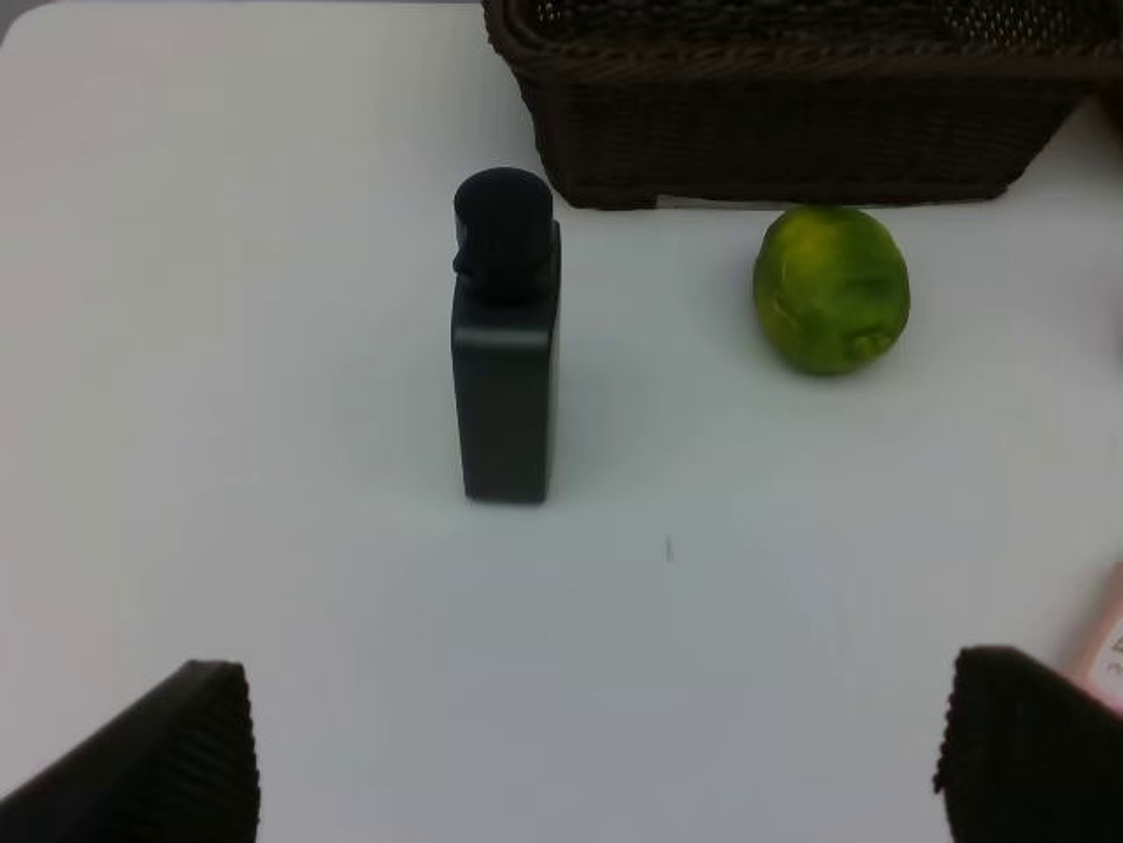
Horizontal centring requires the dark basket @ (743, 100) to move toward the left.
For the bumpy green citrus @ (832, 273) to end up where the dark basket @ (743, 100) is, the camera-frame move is 3.3 centimeters left, 7.9 centimeters up and 2.7 centimeters forward.
